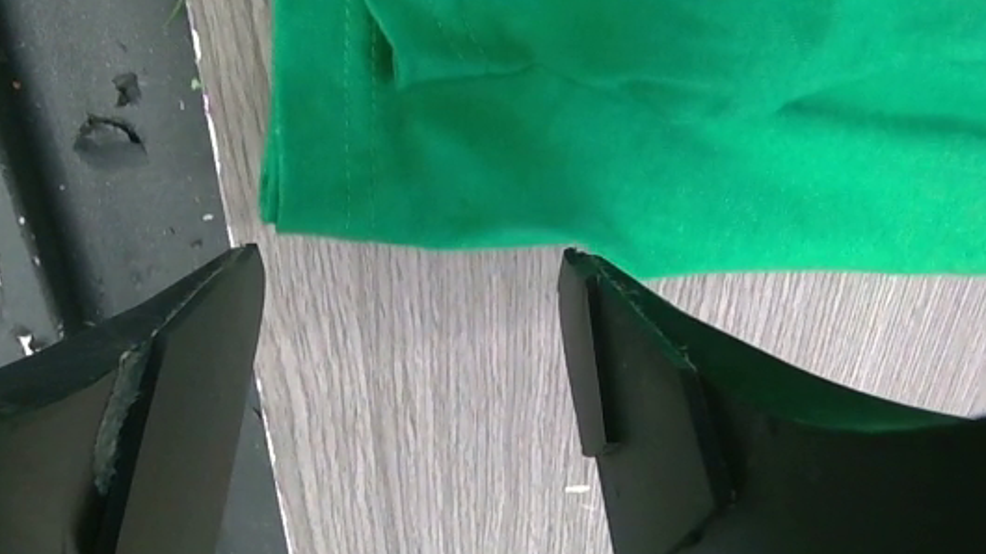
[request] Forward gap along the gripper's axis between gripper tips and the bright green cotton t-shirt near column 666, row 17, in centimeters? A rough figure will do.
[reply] I'd say 3 cm.
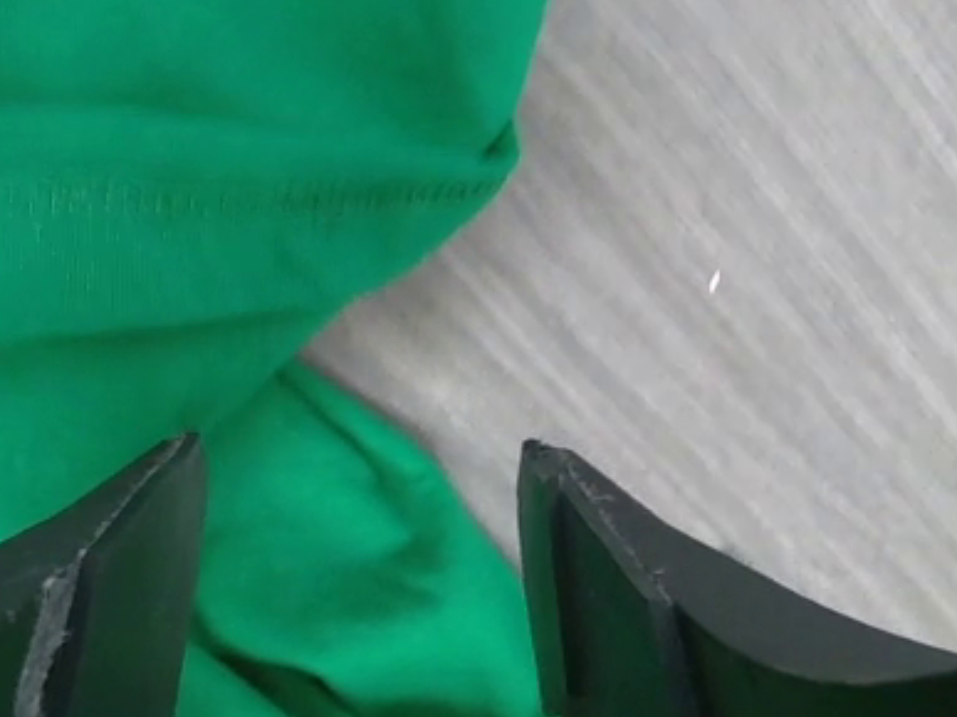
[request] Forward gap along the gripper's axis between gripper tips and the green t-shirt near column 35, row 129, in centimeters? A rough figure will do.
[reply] I'd say 2 cm.
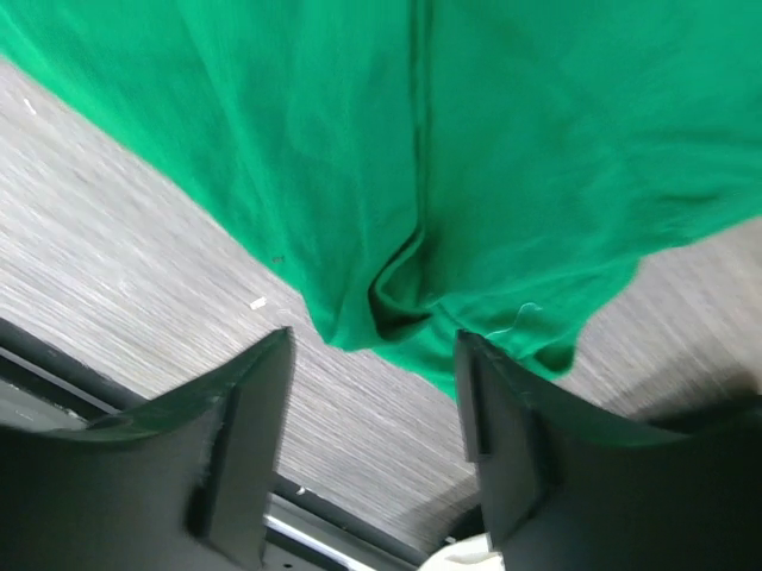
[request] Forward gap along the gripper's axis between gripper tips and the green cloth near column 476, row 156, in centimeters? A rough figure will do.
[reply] I'd say 5 cm.
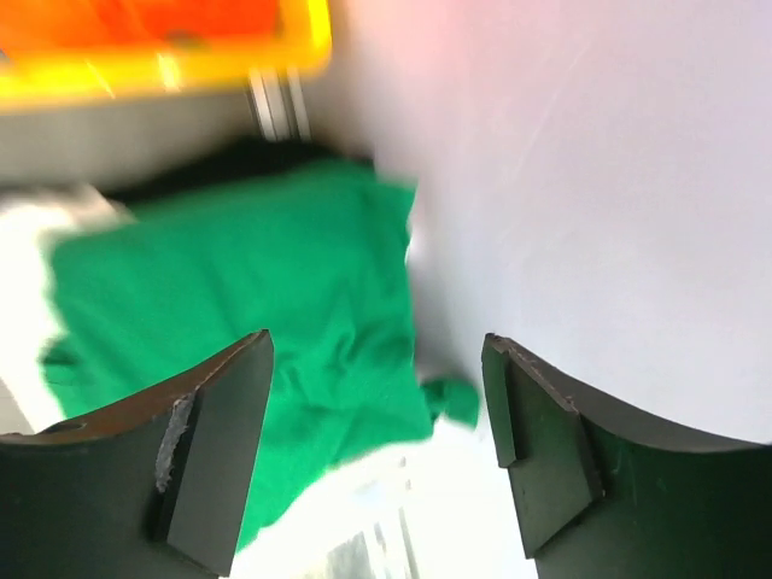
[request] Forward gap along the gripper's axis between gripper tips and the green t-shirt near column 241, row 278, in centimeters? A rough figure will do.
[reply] I'd say 7 cm.
